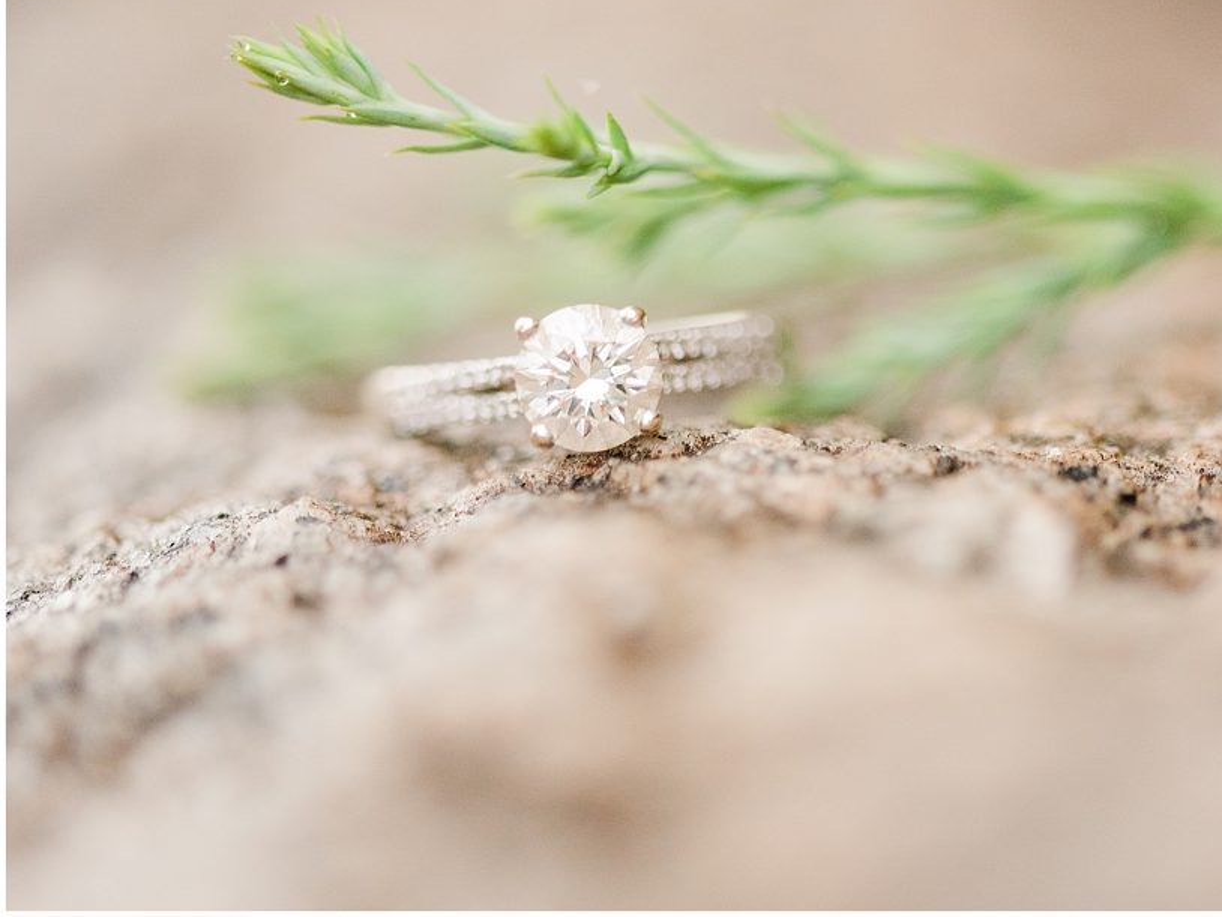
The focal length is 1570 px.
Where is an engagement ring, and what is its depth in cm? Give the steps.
Position in the image: (583, 377)
Endpoints: (374, 404), (776, 348)
Span in the image = sqrt((776 - 374)**2 + (404 - 348)**2) = 406 px
Real span ~ 2.0 cm
Distance from the camera = focal length * real span / span in the image = 1570 * 2.0 / 406 = 7.7 cm
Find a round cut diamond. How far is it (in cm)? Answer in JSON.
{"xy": [587, 378], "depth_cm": 7.4}
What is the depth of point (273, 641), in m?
0.059
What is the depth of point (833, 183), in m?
0.077
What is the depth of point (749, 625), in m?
0.056
